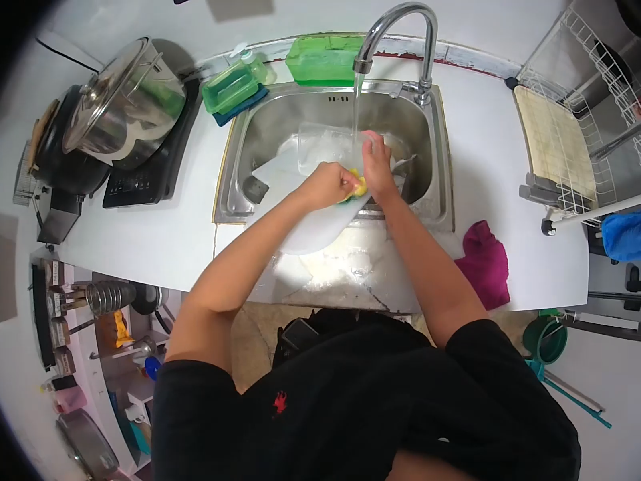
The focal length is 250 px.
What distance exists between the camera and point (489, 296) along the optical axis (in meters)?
0.352

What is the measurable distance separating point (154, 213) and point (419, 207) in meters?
0.617

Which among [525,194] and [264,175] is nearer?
[525,194]

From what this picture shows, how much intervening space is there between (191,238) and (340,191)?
331 mm

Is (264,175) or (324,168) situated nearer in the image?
(324,168)

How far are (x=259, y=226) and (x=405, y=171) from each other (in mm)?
430

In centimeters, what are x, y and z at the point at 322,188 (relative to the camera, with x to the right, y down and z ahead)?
(0.2, -8.0, 37.5)

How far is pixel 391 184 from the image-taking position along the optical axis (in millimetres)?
397

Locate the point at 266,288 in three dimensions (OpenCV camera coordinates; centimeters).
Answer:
(-10.0, 8.6, 43.4)

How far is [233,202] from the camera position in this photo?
19.16 inches

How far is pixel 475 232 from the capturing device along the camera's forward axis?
0.378m

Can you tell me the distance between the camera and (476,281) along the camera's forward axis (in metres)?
0.360

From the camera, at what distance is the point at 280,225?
1.068 ft

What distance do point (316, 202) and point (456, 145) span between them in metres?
0.309

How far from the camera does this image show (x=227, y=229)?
18.46 inches

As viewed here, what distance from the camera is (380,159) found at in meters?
0.401

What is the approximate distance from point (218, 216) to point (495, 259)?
541mm

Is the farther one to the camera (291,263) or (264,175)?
(264,175)

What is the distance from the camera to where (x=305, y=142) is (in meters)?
0.541

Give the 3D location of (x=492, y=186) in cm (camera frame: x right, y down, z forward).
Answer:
(32.8, -11.1, 38.2)

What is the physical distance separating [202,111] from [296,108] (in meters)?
0.254
